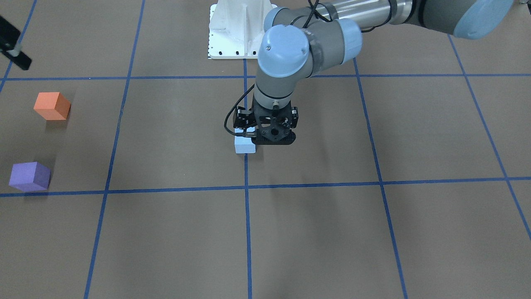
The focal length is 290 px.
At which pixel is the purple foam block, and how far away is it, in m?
(28, 177), 0.754 m
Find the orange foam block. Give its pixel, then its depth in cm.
(51, 106), 84.2 cm
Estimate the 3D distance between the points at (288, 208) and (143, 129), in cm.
50.8
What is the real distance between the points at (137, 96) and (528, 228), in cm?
124.3
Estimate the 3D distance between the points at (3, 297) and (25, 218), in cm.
19.0
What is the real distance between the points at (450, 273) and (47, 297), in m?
1.027
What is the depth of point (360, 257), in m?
0.771
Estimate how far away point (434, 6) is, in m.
0.654
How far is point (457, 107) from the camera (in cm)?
98.7
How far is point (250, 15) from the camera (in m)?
0.937
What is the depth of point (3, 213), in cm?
77.0
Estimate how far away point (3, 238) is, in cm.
74.8
